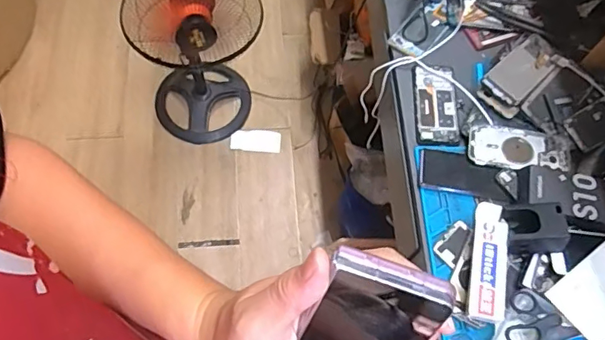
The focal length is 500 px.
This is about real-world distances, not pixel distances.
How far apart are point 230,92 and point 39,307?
1.50 metres

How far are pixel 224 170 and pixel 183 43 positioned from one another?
0.50m

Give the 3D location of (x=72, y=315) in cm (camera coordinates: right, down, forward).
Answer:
(-12.6, 8.0, 27.1)

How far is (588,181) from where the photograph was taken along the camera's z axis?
763mm

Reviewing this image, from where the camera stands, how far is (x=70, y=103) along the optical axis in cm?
166.7

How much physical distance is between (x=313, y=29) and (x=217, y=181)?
0.58m

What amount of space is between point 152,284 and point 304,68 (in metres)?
1.50

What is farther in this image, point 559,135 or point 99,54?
point 99,54

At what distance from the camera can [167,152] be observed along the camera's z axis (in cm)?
163.5

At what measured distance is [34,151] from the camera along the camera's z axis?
0.38 metres

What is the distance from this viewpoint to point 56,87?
1.69 metres

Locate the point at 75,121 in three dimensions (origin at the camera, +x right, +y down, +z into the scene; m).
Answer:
(-0.752, -0.161, 1.647)

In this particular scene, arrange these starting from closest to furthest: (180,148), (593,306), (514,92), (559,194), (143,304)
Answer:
1. (143,304)
2. (593,306)
3. (559,194)
4. (514,92)
5. (180,148)

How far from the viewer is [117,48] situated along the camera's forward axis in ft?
5.74

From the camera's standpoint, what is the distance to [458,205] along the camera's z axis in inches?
31.00

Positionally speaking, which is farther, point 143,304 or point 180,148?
point 180,148

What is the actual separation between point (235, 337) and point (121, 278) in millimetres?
109

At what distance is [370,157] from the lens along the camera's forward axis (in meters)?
1.36

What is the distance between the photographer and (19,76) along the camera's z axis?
1.67m

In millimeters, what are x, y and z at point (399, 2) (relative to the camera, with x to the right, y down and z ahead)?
(186, -323, 966)

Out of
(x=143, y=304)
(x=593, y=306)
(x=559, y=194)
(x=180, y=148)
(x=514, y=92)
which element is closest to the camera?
(x=143, y=304)

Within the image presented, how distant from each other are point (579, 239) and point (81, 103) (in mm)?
1525

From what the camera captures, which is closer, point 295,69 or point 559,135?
point 559,135
